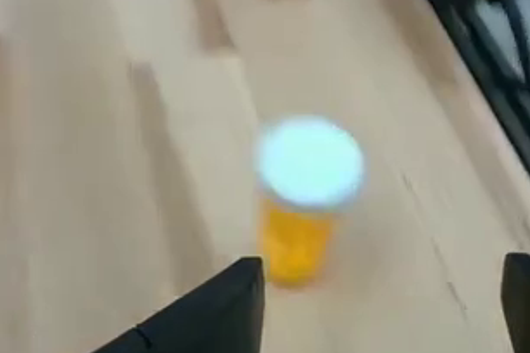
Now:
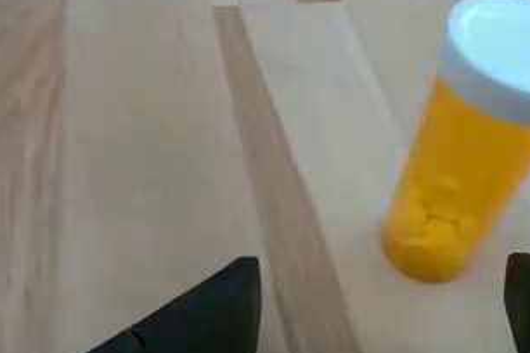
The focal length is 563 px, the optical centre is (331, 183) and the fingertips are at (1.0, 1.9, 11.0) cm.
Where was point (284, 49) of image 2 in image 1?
[188, 101]
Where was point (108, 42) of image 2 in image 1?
[44, 105]
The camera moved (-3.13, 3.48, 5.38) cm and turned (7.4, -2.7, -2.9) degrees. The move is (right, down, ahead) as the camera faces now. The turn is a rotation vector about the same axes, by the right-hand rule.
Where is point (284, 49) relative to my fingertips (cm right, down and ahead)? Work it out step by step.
In image 1: (188, 101)
Lens distortion: small
Without the rotation = (188, 101) rotated by (-7.4, 2.7, 2.9) degrees = (220, 168)
Disparity in y = 168 - 49 = 119 px
Pixels from centre = 168 - 183 = -15 px
Depth = (focal length · move down - pixels from centre · move ahead) / disparity = (563 · 3.48 - (-15) · 5.38) / 119 = (1959.24 - (-80.7)) / 119 = 2039.94 / 119 = 17.1 cm
Right of the camera = (x - centre x) · depth / focal length = (284 - 331) · 17.1 / 563 = -1.4 cm
Down from the camera = (y - centre y) · depth / focal length = (49 - 183) · 17.1 / 563 = -4.1 cm
From the fingertips = (right, down, depth) - fingertips = (-1.4, -4.1, 17.1) - (1.0, 1.9, 11.0) = (-2.4, -6.0, 6.1) cm
If I closed now, would that point be between the fingertips? no
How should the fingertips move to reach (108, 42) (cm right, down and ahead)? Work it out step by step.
In image 1: (44, 105)
Lens distortion: small
Without the rotation = (44, 105) rotated by (-7.4, 2.7, 2.9) degrees = (82, 166)
Disparity in y = 166 - 42 = 124 px
Pixels from centre = 166 - 183 = -17 px
Depth = (focal length · move down - pixels from centre · move ahead) / disparity = (563 · 3.48 - (-17) · 5.38) / 124 = (1959.24 - (-91.46)) / 124 = 2050.7 / 124 = 16.5 cm
Right of the camera = (x - centre x) · depth / focal length = (108 - 331) · 16.5 / 563 = -6.5 cm
Down from the camera = (y - centre y) · depth / focal length = (42 - 183) · 16.5 / 563 = -4.1 cm
From the fingertips = (right, down, depth) - fingertips = (-6.5, -4.1, 16.5) - (1.0, 1.9, 11.0) = (-7.5, -6.0, 5.5) cm
If I closed now, would that point be between the fingertips? no
